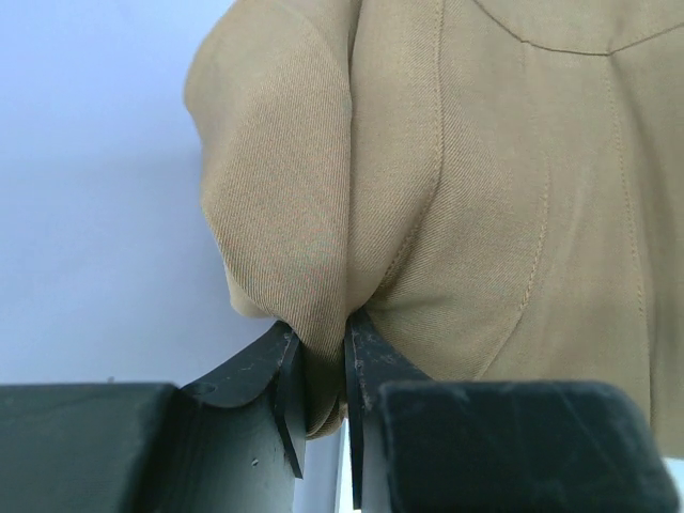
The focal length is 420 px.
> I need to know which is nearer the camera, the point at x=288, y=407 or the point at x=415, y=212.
the point at x=288, y=407
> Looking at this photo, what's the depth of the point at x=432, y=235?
roughly 14.1 centimeters
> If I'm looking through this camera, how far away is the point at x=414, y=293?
roughly 14.4 centimeters
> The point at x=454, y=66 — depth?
roughly 14.8 centimeters
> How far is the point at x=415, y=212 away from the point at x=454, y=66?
roughly 5.9 centimeters
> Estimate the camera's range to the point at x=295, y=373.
roughly 9.6 centimeters
